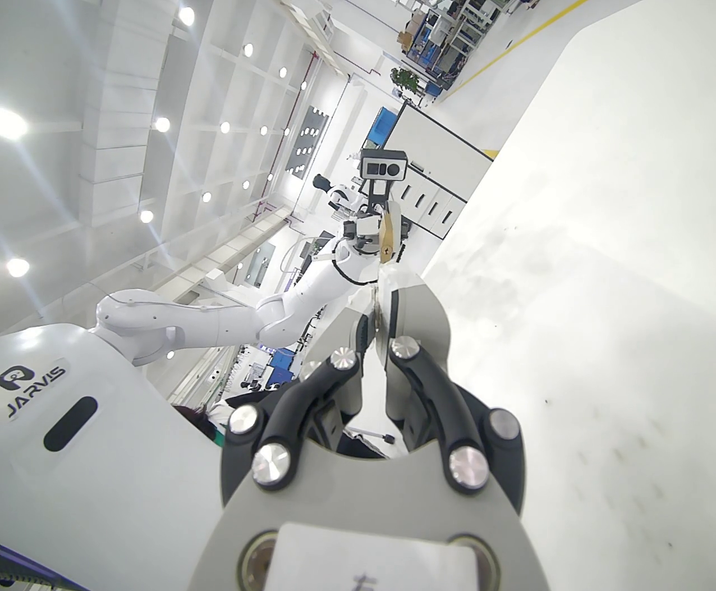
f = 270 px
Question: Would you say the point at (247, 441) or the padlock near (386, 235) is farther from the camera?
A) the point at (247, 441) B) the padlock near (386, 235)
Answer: B

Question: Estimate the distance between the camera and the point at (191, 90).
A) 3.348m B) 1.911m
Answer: A

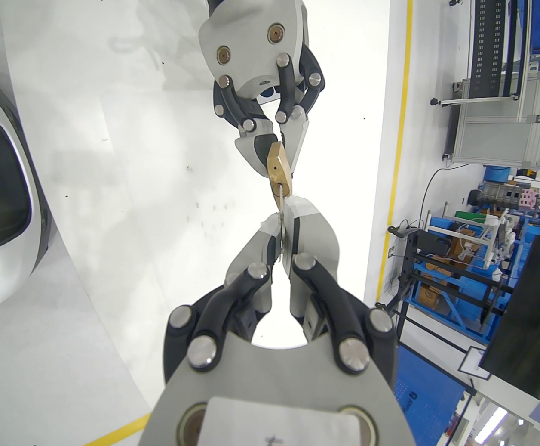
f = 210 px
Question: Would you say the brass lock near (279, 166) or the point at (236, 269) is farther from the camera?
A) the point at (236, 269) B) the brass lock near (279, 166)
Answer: B

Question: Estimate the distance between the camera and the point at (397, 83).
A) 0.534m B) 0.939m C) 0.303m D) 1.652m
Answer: D

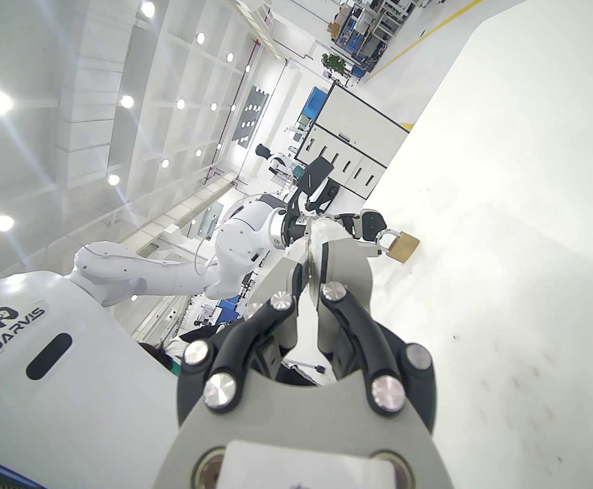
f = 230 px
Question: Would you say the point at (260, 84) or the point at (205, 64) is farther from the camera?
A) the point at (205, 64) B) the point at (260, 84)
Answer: B

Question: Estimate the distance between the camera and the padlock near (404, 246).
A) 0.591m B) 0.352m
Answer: B

